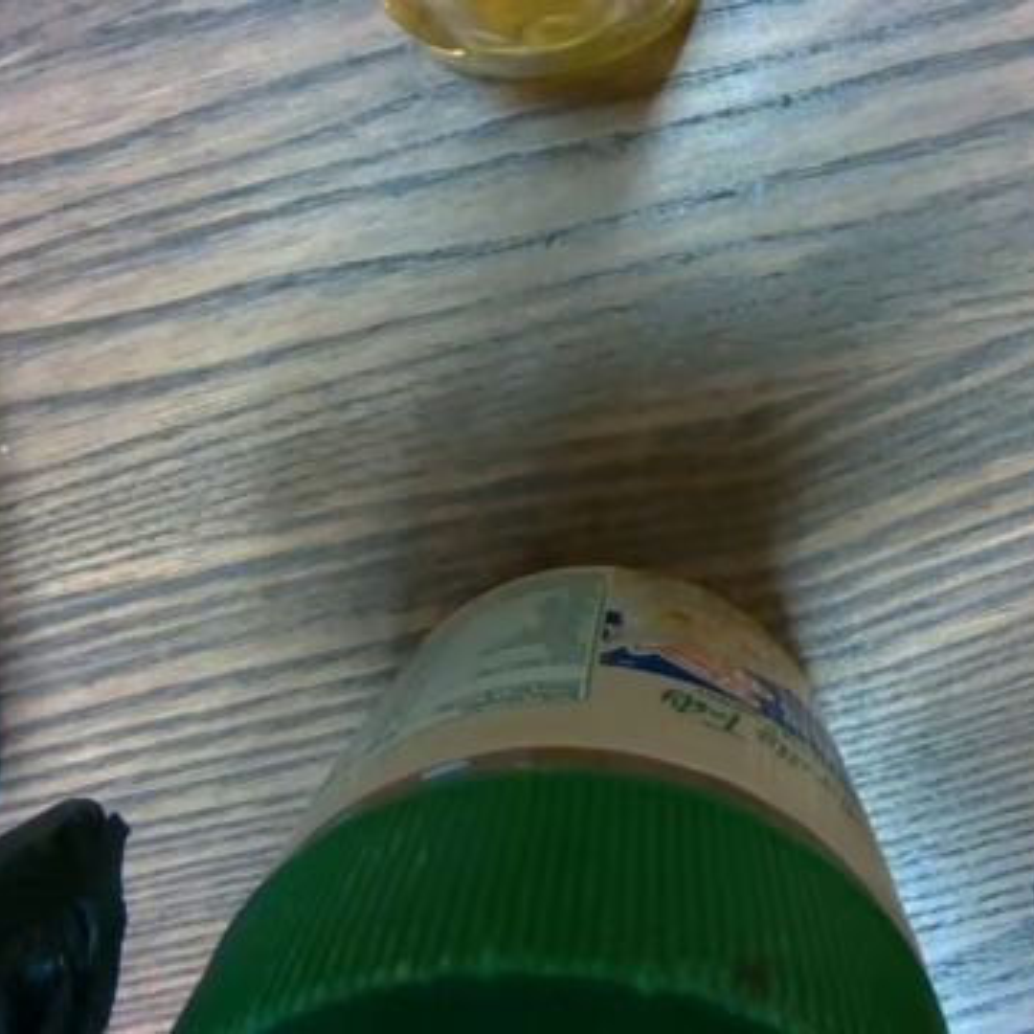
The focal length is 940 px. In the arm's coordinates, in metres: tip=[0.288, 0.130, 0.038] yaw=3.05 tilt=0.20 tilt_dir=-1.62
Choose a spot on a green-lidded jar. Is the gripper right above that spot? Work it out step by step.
Green-lidded jar: at (587, 863)
Going straight down, the gripper lands at: (609, 675)
Offset right in the picture ~ 0.000 m
Offset up in the picture ~ 0.016 m (as if seen from straight overhead; perspective puts the point's pixel below the landing spot)
Picture right, in the arm's axes = (cos(yaw), sin(yaw)) = (cos(3.05), sin(3.05)) = (-0.996, 0.091)
Picture up, in the arm's axes = (-sin(yaw), cos(yaw)) = (-0.091, -0.996)
Move = offset right * picture right + offset up * picture up = 0.000 * (-0.996, 0.091) + 0.016 * (-0.091, -0.996) = (-0.001, -0.016) m
Target = tip + move = (0.288, 0.130) + (-0.001, -0.016) = (0.287, 0.114) m
Length of the move = sqrt((-0.001)**2 + (-0.016)**2) = 0.016 m
Lined up (within 0.02 m)? 0.016 < 0.02, so yes
